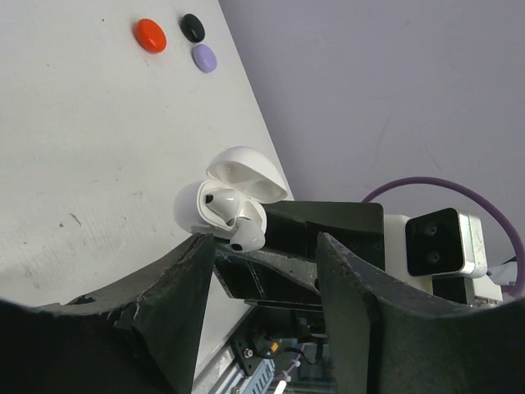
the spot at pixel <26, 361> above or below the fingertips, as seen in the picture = below
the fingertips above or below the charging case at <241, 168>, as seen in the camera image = below
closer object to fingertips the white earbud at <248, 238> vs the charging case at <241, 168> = white earbud
